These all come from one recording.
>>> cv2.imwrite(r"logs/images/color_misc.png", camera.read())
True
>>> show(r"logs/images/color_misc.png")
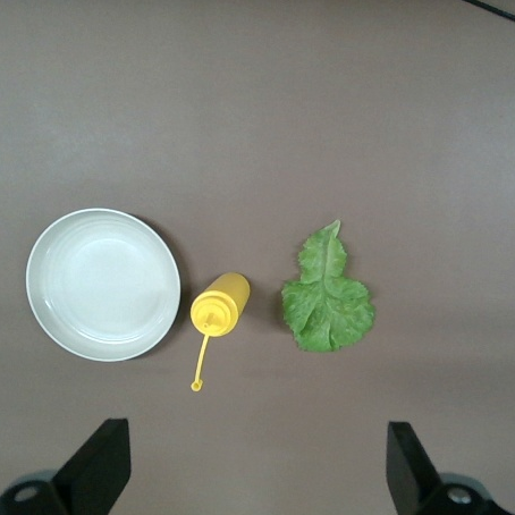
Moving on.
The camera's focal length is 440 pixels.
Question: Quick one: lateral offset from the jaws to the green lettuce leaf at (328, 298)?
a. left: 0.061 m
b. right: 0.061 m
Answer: b

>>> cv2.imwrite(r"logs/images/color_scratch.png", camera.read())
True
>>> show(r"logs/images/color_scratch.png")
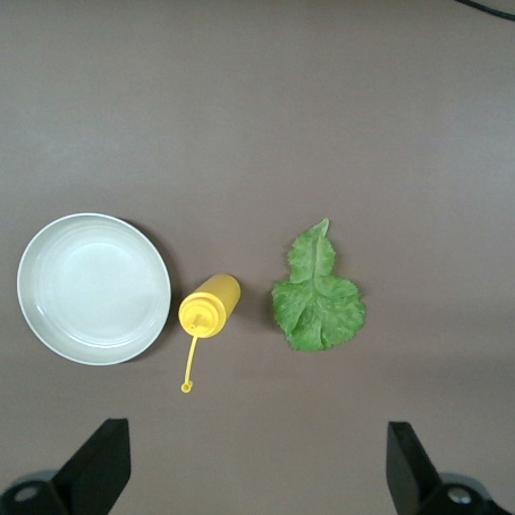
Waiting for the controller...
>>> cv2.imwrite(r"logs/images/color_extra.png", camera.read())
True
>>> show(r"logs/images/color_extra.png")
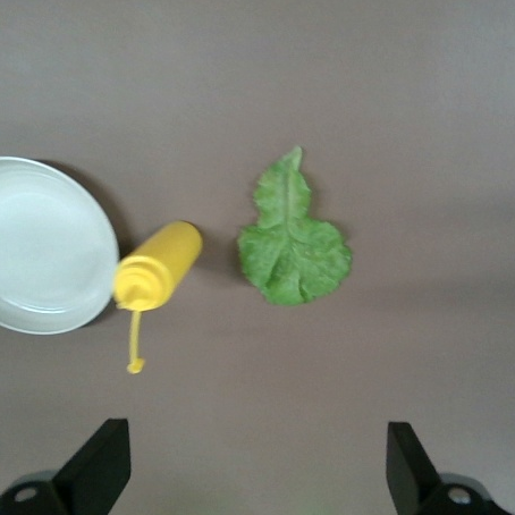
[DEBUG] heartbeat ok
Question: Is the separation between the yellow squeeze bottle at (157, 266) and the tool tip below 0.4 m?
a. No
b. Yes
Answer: b

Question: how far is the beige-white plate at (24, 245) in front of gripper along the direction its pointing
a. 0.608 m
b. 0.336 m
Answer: b

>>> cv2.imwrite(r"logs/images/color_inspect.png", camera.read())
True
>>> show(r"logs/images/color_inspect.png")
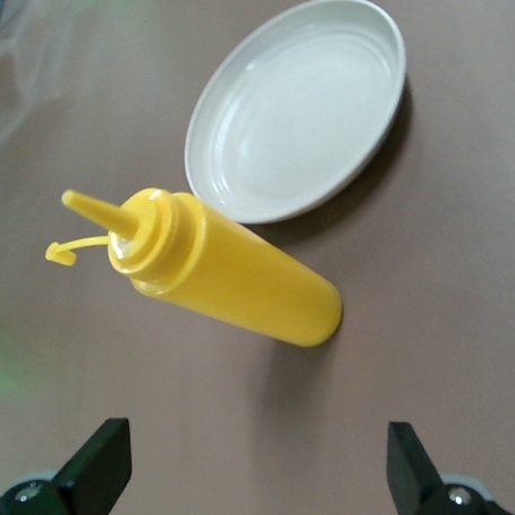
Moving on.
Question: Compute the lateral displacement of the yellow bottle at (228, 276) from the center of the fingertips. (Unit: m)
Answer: left: 0.017 m

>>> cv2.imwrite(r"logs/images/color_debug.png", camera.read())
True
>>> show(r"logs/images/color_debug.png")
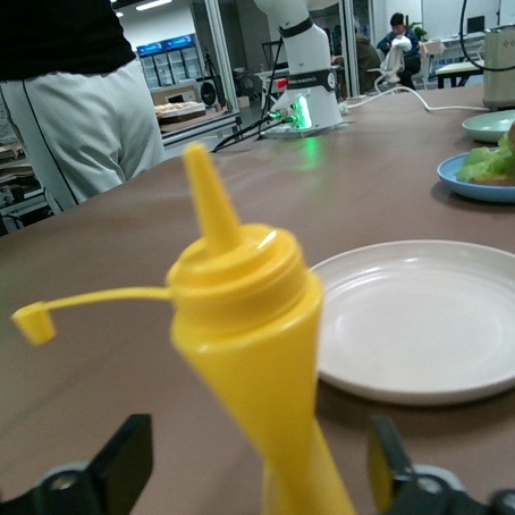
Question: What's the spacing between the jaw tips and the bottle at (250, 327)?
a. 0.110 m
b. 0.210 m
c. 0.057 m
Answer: c

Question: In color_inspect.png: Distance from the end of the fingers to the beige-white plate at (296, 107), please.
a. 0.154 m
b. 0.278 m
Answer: b

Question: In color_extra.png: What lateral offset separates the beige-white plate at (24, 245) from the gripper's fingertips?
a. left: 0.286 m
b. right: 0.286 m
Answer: a

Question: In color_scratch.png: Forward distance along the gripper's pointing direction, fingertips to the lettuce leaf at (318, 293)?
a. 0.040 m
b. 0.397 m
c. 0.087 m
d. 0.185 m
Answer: b

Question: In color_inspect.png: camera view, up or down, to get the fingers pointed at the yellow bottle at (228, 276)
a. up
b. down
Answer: a

